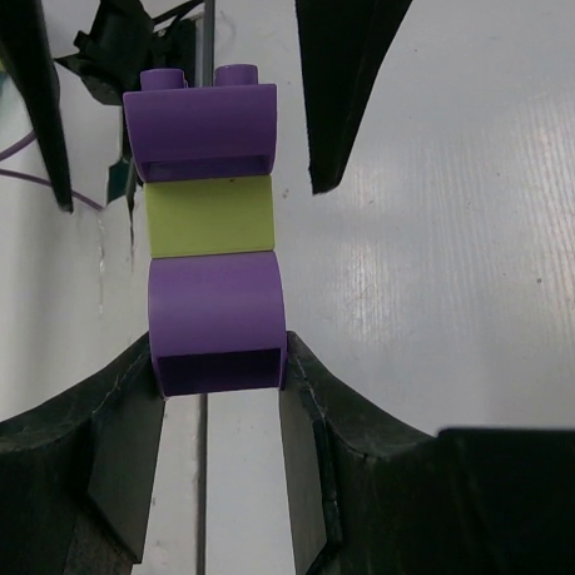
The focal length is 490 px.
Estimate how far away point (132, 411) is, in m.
0.099
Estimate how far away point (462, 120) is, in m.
0.398
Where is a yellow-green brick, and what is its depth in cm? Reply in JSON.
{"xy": [197, 216], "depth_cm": 12.1}
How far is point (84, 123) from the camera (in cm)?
64.2
